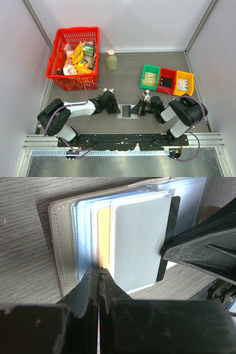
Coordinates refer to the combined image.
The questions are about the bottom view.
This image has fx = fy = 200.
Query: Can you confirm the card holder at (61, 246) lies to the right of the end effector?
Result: no
